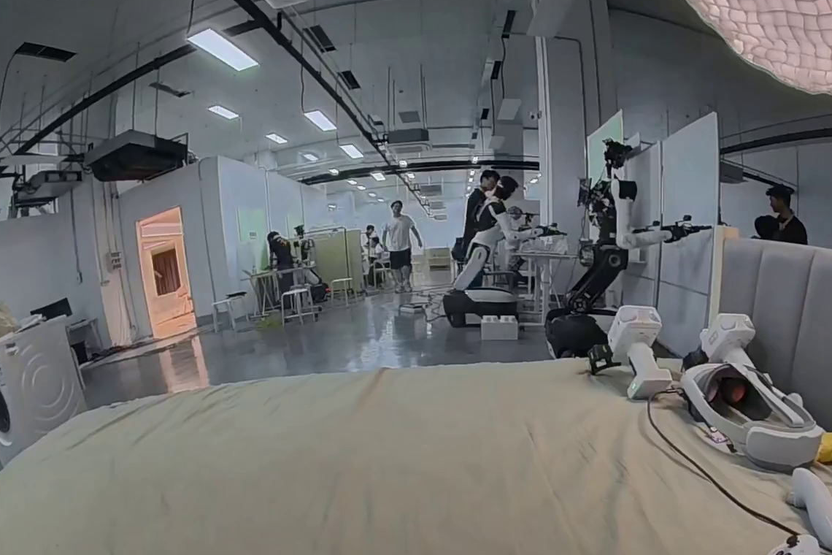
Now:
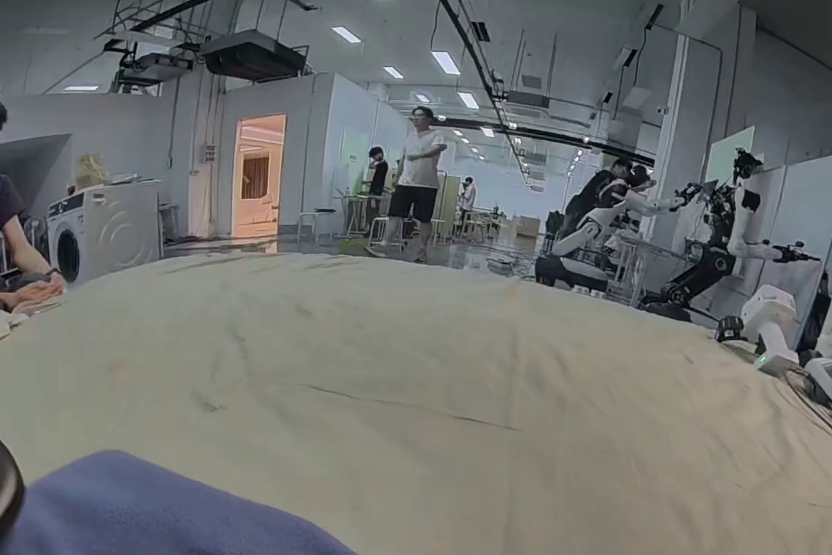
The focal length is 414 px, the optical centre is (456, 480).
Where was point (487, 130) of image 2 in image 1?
[377, 174]
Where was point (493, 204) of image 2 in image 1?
[401, 243]
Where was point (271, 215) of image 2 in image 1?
[188, 307]
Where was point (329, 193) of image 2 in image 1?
[237, 276]
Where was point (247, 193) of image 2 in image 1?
[162, 289]
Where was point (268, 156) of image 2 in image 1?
[175, 248]
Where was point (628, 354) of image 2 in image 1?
[456, 459]
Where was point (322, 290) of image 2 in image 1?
[188, 460]
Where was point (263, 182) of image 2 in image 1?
[175, 274]
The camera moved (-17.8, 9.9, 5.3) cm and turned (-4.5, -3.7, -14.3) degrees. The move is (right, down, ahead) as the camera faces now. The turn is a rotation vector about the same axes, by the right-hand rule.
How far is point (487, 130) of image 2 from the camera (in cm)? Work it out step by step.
In image 1: (377, 174)
Lens distortion: too large to triangulate
Depth by eye ≈ 499.4 cm
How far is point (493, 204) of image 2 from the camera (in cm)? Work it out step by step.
In image 1: (401, 243)
Lens distortion: too large to triangulate
Depth by eye ≈ 560.3 cm
